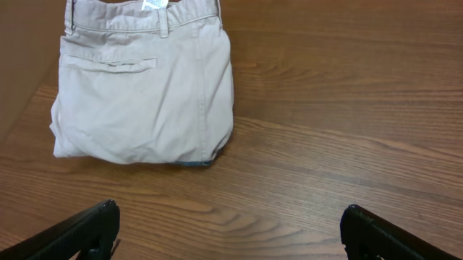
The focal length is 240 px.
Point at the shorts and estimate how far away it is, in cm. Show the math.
Pixel: (142, 107)
Edge pixels: (58, 82), (232, 82)
Size in pixels = 232 - 58 = 174 px
True size: about 24.6 cm
Distance from the camera = focal length * true size / size in pixels = 240 * 24.6 / 174 = 33.9 cm
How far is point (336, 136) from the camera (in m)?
0.38
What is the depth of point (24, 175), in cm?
43.1
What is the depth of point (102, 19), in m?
0.35
